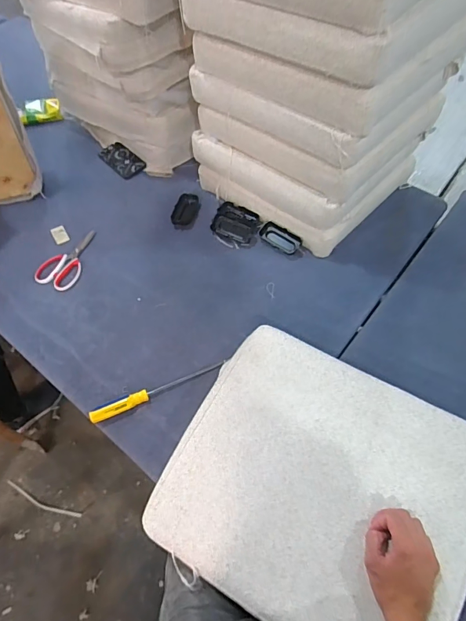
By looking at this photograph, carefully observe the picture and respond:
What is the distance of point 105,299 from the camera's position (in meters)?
0.952

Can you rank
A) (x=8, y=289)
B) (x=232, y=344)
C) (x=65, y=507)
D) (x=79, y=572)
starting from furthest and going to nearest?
(x=65, y=507)
(x=79, y=572)
(x=8, y=289)
(x=232, y=344)

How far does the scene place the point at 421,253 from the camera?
40.06 inches

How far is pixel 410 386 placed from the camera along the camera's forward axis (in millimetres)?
797

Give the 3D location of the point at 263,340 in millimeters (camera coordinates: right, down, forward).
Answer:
(60, 60, 767)

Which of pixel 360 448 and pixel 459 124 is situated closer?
pixel 360 448

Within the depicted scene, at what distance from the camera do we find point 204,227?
1043 millimetres

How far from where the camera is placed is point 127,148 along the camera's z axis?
1.267 meters

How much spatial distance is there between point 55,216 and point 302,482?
0.963 metres

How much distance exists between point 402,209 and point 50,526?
160.3cm

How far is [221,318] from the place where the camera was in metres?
0.891

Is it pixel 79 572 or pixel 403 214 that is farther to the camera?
pixel 79 572

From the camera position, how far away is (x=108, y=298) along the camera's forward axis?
0.953 metres

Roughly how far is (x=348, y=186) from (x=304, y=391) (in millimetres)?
458

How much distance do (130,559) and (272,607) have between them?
975 millimetres

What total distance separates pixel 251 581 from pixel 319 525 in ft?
0.417

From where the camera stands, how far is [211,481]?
0.633 metres

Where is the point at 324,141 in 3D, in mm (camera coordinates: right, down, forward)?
(182, -335, 772)

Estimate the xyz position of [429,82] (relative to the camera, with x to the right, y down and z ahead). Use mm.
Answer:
(426, -495, 845)

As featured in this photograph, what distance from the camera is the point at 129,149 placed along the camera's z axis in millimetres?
1263

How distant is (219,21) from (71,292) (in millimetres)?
675

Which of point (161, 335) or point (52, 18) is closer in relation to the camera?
point (161, 335)

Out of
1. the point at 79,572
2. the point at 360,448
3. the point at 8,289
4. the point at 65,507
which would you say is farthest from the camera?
the point at 65,507
